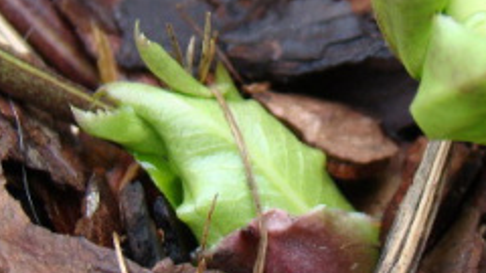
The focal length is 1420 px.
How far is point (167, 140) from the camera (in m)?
0.161
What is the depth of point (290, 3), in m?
0.186
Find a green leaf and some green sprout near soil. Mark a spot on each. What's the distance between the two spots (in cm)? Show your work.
Green leaf: pixel (213, 156), depth ≈ 16.1 cm
Green sprout near soil: pixel (241, 185), depth ≈ 16.0 cm
Difference in the image plane ≈ 0.5 cm
Depth difference = 16.1 - 16.0 = 0.1 cm
Straight-line distance = sqrt(difference in the image plane^2 + depth difference^2) = sqrt(0.5^2 + 0.1^2) = 0.5 cm
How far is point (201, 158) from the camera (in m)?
0.161
